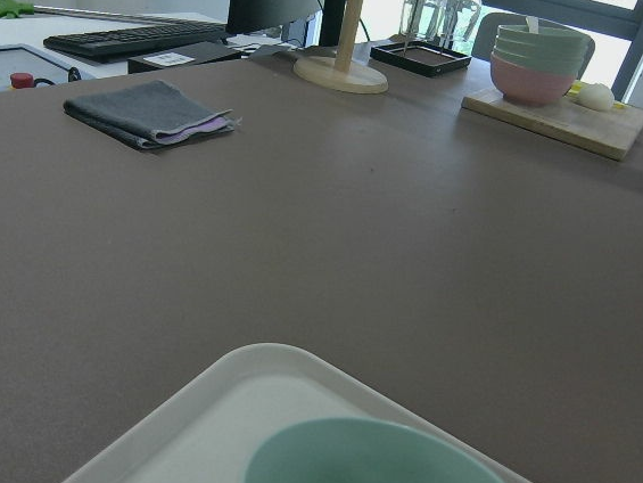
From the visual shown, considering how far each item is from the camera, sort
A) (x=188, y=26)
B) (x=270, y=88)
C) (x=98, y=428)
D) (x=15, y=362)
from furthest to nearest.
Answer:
(x=188, y=26)
(x=270, y=88)
(x=15, y=362)
(x=98, y=428)

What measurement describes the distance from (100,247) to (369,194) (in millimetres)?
239

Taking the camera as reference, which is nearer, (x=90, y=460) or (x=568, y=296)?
(x=90, y=460)

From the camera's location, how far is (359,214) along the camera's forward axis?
0.448 metres

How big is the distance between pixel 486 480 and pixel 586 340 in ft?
0.649

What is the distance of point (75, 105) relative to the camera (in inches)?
20.20

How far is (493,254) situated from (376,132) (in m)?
0.260

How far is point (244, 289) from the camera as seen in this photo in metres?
0.336

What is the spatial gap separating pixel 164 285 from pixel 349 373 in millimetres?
126

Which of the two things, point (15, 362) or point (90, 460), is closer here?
point (90, 460)

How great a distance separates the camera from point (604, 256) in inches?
18.13

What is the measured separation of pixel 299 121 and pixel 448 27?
2.029 feet

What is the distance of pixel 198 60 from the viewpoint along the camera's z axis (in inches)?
35.38

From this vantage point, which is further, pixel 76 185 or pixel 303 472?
pixel 76 185

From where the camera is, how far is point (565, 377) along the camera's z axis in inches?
12.41

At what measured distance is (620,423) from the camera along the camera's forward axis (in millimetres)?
291

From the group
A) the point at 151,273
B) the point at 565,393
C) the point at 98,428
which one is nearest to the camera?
the point at 98,428

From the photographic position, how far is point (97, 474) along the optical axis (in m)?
0.206

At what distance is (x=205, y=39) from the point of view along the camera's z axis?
1.246m

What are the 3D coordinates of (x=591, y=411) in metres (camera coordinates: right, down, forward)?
(0.151, 0.095, 0.295)

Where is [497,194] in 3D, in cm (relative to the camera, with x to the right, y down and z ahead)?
(18.0, -4.8, 53.9)

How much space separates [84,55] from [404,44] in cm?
61.0

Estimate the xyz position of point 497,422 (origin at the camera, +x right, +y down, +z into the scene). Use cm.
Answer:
(9.2, 9.4, 27.7)
